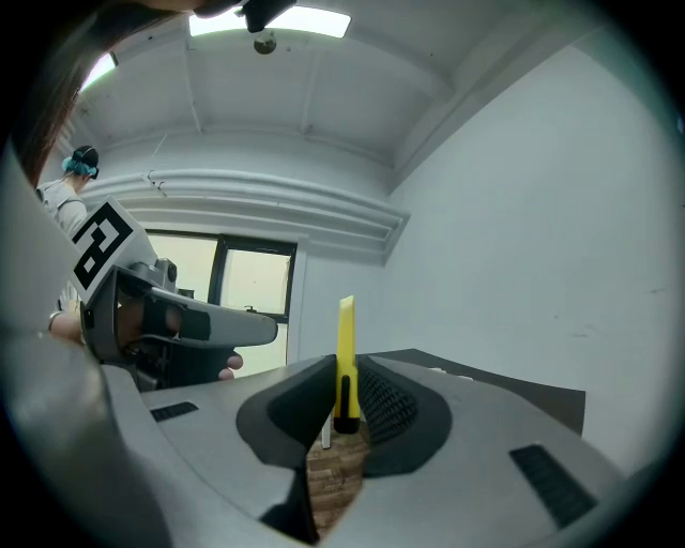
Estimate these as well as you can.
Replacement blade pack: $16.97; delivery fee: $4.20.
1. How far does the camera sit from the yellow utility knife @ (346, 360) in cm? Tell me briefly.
About 11 cm.
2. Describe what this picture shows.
A fisheye view from a gripper shows its dark jaws around a yellow utility knife, with a person and another hand-held gripper on the left in a white-walled room.
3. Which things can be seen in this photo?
A yellow utility knife, gripper jaws, a second hand-held gripper with a black and white marker, a person, a window, wall pipes and ceiling lights are in view.
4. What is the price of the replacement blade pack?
The replacement blade pack costs $16.97.
